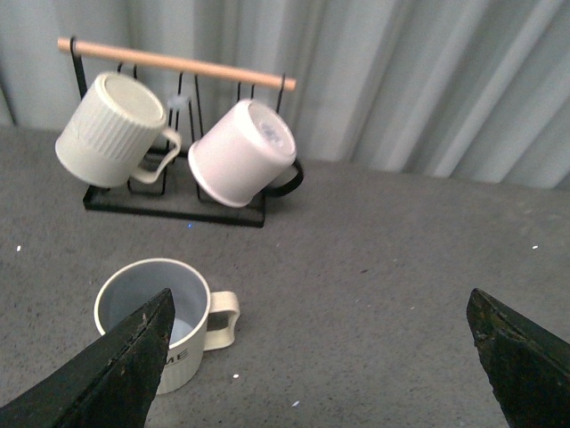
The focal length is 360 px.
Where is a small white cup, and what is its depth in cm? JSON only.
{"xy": [248, 147], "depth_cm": 35.9}
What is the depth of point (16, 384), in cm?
29.4
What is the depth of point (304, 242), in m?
0.480
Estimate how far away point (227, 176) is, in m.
0.380
